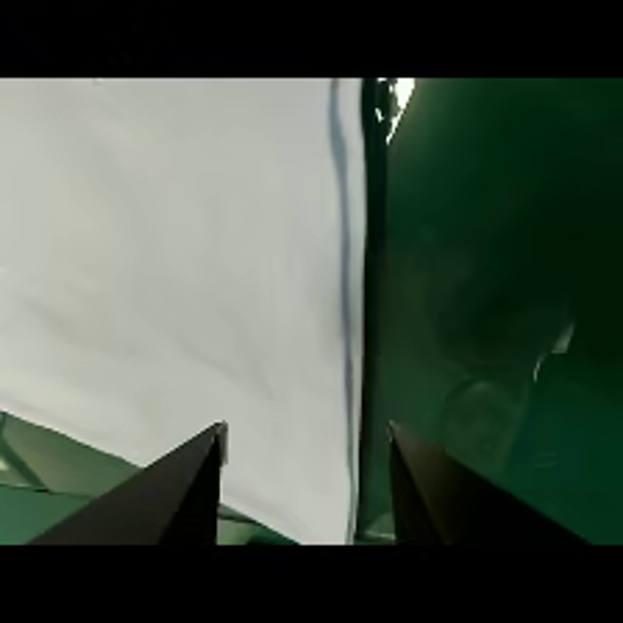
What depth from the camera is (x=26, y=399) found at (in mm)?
317

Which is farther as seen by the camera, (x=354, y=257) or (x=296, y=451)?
(x=296, y=451)

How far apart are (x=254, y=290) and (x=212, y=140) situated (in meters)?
0.050

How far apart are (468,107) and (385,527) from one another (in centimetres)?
17.9

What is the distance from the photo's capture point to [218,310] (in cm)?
21.9

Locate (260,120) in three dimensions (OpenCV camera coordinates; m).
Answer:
(-0.003, -0.060, 0.168)

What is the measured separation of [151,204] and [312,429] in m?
0.102

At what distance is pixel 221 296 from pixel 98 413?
115 mm

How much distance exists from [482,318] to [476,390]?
28 mm

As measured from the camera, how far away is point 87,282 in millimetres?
237

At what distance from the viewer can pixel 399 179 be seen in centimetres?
16.3

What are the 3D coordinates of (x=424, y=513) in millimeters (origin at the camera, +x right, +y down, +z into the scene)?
(34, 38, 143)

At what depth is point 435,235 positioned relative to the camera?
16.9 cm

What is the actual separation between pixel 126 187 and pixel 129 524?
123 mm

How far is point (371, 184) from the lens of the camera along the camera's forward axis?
0.167 meters

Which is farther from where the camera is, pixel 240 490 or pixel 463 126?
pixel 240 490

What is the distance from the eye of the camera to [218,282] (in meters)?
0.211

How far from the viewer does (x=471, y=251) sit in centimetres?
16.8

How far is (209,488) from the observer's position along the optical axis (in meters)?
0.148

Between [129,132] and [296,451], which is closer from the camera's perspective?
[129,132]

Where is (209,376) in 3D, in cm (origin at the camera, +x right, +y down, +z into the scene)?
(-2.3, 1.2, 24.6)
